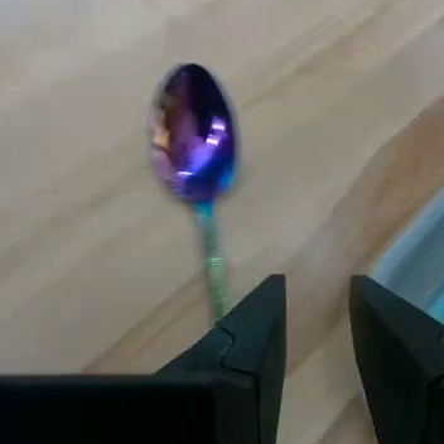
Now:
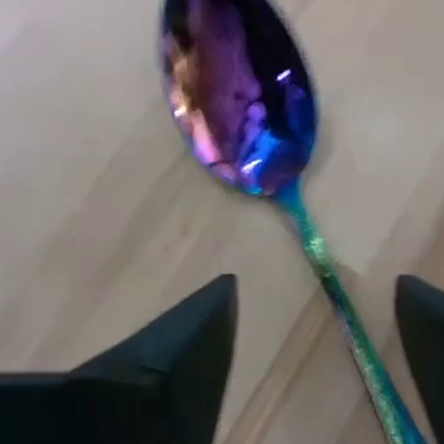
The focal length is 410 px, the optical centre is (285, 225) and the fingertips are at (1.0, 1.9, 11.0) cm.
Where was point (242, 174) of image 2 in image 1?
[178, 178]
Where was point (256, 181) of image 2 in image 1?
[185, 191]
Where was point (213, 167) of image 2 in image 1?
[164, 168]
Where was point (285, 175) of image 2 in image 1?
[203, 194]
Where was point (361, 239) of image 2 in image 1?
[242, 248]
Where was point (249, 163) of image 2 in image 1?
[184, 171]
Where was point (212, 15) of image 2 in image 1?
[189, 94]
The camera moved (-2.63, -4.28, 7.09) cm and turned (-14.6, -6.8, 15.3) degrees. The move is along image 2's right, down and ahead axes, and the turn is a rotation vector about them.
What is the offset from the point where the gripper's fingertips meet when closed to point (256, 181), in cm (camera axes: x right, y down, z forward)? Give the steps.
In image 1: (185, 191)
Lens distortion: small
With the camera's turn undone = (185, 191) rotated by (14.6, 6.8, -15.3) degrees = (212, 107)
Shift in y = 107 − 181 = -74 px
Pixels from centre = 107 − 225 = -118 px
Depth = (focal length × move down − pixels from centre × move ahead) ÷ shift = (410 × (-4.28) − (-118) × 7.09) ÷ (-74) = (-1754.8 − (-836.62)) ÷ (-74) = -918.18 ÷ (-74) = 12.4 cm
Right of the camera = (x − centre x) × depth ÷ focal length = (256 − 285) × 12.4 ÷ 410 = -0.9 cm
Down from the camera = (y − centre y) × depth ÷ focal length = (181 − 225) × 12.4 ÷ 410 = -1.3 cm
Offset = (right, down, depth) − fingertips = (-0.9, -1.3, 12.4) − (1.0, 1.9, 11.0) = (-1.9, -3.2, 1.4) cm
Between the fingers? no
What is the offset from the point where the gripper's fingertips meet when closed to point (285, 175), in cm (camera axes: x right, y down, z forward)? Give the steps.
In image 1: (203, 194)
Lens distortion: small
With the camera's turn undone = (203, 194) rotated by (14.6, 6.8, -15.3) degrees = (230, 105)
Shift in y = 105 − 175 = -70 px
Pixels from centre = 105 − 225 = -120 px
Depth = (focal length × move down − pixels from centre × move ahead) ÷ shift = (410 × (-4.28) − (-120) × 7.09) ÷ (-70) = (-1754.8 − (-850.8)) ÷ (-70) = -904 ÷ (-70) = 12.9 cm
Right of the camera = (x − centre x) × depth ÷ focal length = (285 − 285) × 12.9 ÷ 410 = 0.0 cm
Down from the camera = (y − centre y) × depth ÷ focal length = (175 − 225) × 12.9 ÷ 410 = -1.6 cm
Offset = (right, down, depth) − fingertips = (0.0, -1.6, 12.9) − (1.0, 1.9, 11.0) = (-1.0, -3.5, 1.9) cm
Between the fingers? no
